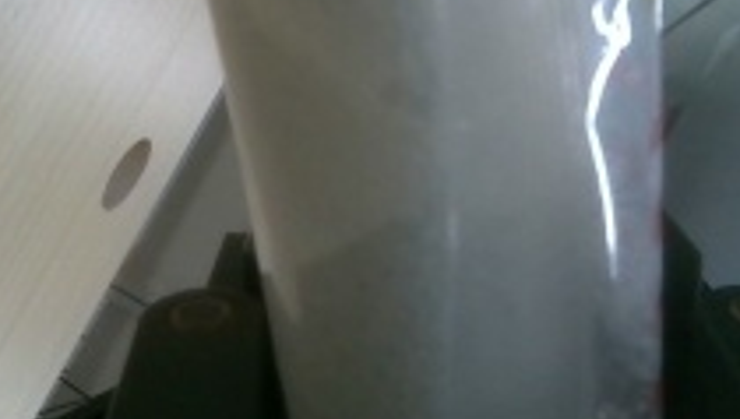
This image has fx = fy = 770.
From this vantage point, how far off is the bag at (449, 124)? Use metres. Approximately 0.060 m.
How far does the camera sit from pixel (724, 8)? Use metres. It's roughly 3.177 m from the lens.
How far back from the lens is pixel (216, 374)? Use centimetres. Around 6.7 cm.
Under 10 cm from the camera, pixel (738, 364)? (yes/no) Yes
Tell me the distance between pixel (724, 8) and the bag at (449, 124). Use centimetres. Around 355.7 cm, point to point.
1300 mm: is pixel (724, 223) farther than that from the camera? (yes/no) Yes
